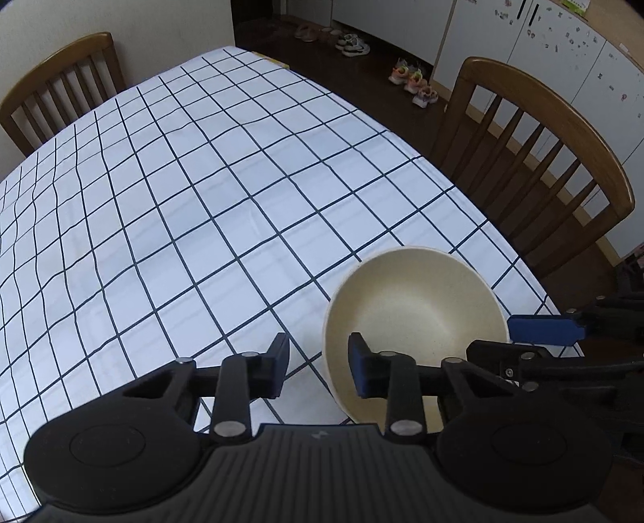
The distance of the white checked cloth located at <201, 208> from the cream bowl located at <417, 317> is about 0.192 m.
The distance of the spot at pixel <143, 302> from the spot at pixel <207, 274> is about 0.057 m.
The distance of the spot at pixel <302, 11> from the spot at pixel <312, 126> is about 2.644 m.
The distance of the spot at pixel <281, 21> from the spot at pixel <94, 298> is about 2.966 m.
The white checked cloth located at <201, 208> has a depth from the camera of 0.242 m.
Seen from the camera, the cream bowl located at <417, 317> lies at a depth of 0.189 m.
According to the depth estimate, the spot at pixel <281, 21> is 2.069 m from the camera.
